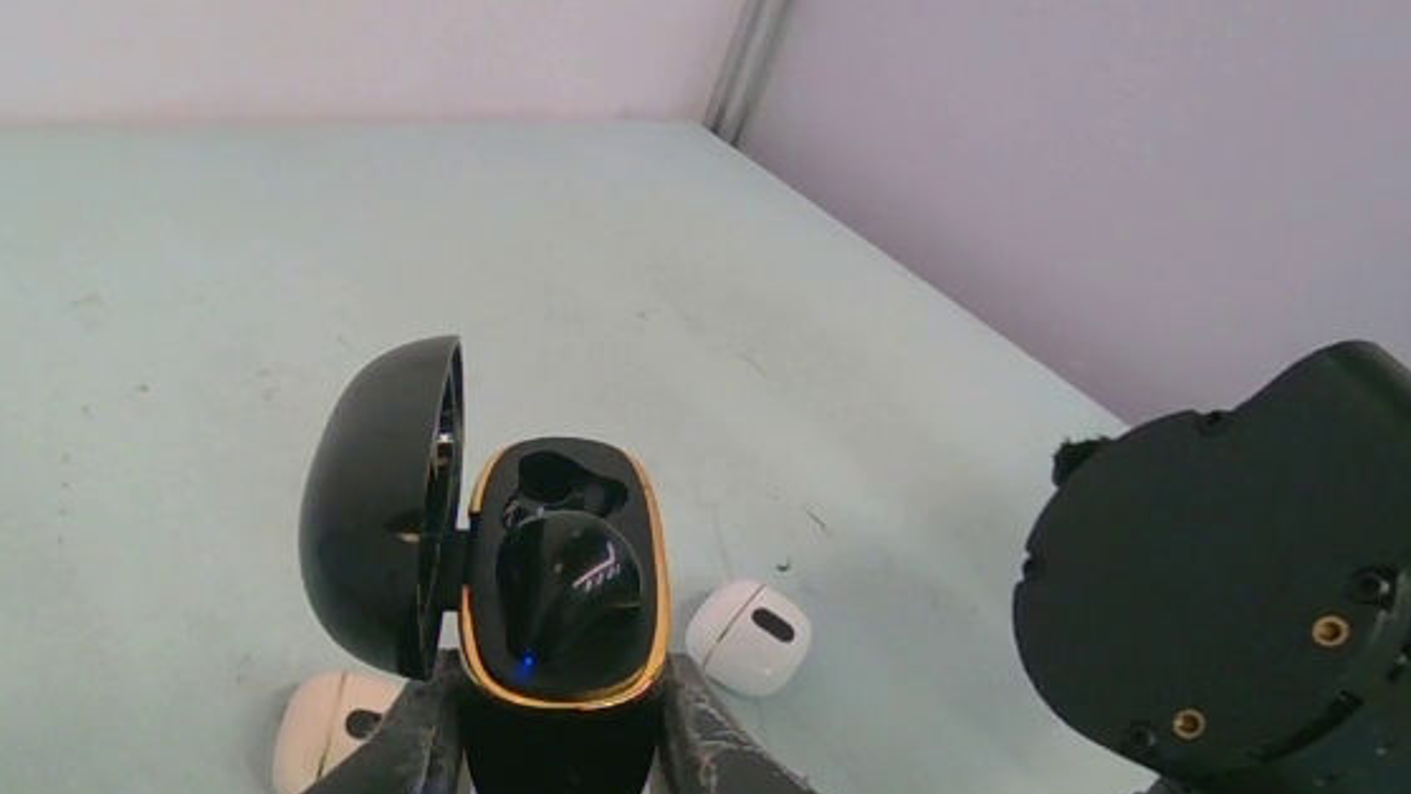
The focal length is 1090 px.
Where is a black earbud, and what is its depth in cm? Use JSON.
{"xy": [565, 562], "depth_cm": 11.8}
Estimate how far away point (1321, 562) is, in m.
0.149
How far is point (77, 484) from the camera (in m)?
0.416
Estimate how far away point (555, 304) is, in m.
0.629
